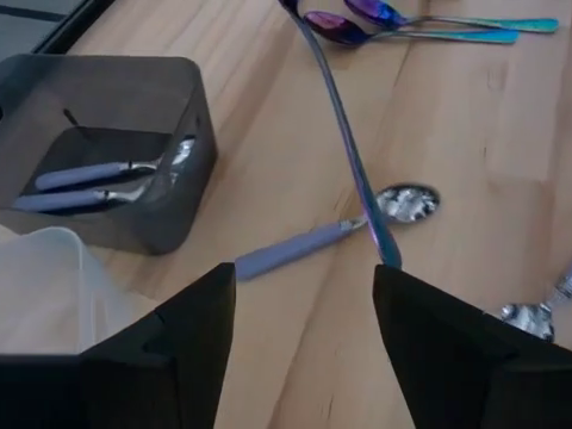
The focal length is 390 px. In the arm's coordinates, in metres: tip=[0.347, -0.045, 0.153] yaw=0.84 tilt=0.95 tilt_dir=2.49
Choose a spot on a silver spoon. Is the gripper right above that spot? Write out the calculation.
Silver spoon: at (409, 201)
Going straight down, the gripper lands at: (318, 391)
Gap right in the image ≈ 0.075 m
Gap up in the image ≈ 0.128 m
Image right, in the arm's axes = (cos(yaw), sin(yaw)) = (cos(0.84), sin(0.84)) = (0.667, 0.745)
Image up, in the arm's axes = (-sin(yaw), cos(yaw)) = (-0.745, 0.667)
Move = gap right · image right + gap up · image up = 0.075 · (0.667, 0.745) + 0.128 · (-0.745, 0.667) = (-0.045, 0.141) m
Goal = tip + move = (0.347, -0.045) + (-0.045, 0.141) = (0.302, 0.096) m
Distance to move = √((-0.045)² + 0.141²) = 0.148 m
Lined up (within 0.02 m)? 0.148 ≥ 0.02, so no
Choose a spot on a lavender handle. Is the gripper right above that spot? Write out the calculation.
Lavender handle: at (80, 198)
Going straight down, the gripper lands at: (318, 391)
Gap right in the image ≈ -0.194 m
Gap up in the image ≈ 0.152 m
Image right, in the arm's axes = (cos(yaw), sin(yaw)) = (cos(0.84), sin(0.84)) = (0.667, 0.745)
Image up, in the arm's axes = (-sin(yaw), cos(yaw)) = (-0.745, 0.667)
Move = gap right · image right + gap up · image up = -0.194 · (0.667, 0.745) + 0.152 · (-0.745, 0.667) = (-0.243, -0.043) m
Goal = tip + move = (0.347, -0.045) + (-0.243, -0.043) = (0.104, -0.088) m
Distance to move = √((-0.243)² + (-0.043)²) = 0.247 m
Lined up (within 0.02 m)? 0.247 ≥ 0.02, so no
